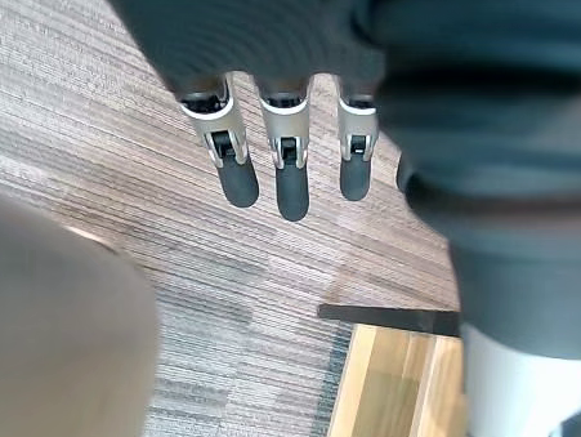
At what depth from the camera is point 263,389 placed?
531 mm

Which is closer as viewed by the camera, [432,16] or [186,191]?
[432,16]

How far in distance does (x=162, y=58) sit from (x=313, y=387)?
0.549m

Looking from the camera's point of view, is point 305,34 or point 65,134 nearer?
point 305,34

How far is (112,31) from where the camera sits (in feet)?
1.806

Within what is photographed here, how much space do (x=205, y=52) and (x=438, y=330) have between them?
1.020ft

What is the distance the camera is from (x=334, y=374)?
1.865 ft

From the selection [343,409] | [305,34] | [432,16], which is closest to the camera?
[432,16]

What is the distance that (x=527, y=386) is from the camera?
5.9 cm

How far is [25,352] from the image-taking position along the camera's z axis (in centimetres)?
17.0

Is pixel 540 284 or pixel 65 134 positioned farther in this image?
pixel 65 134

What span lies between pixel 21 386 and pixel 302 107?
160 millimetres

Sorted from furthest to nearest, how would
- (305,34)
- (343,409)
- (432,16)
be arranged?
1. (343,409)
2. (305,34)
3. (432,16)

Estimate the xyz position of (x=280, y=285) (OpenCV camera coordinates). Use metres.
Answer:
(-0.015, 0.099, 0.566)

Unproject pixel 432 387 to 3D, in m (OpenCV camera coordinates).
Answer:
(0.130, 0.154, 0.332)

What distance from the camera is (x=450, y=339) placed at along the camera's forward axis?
13.11 inches

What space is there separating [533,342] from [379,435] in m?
0.486

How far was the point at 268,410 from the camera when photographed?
528 millimetres

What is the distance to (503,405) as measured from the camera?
6.3 centimetres

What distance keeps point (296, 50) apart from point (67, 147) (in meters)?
0.512

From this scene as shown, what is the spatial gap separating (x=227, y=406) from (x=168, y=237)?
242mm

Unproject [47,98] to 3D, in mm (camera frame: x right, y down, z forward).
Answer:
(-293, -142, 512)

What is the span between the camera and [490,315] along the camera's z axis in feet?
0.198
